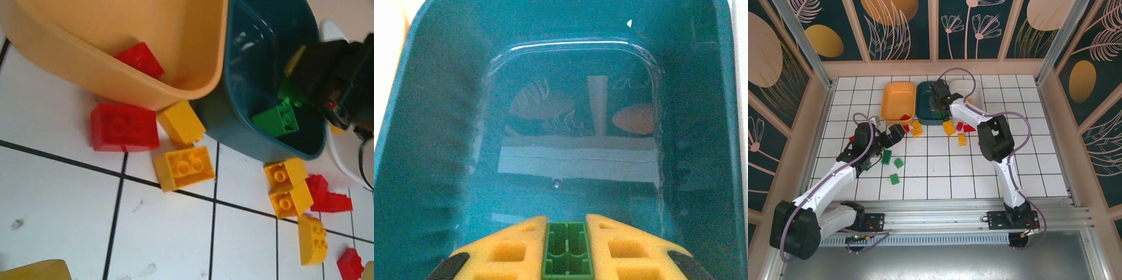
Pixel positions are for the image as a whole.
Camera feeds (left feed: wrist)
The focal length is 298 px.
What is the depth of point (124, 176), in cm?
24.1
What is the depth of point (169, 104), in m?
0.250
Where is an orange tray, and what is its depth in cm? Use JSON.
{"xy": [123, 24], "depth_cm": 27.0}
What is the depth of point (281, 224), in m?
0.361
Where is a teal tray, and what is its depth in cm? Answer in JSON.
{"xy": [251, 53], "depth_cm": 39.7}
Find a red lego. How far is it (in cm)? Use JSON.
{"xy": [140, 59], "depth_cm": 25.2}
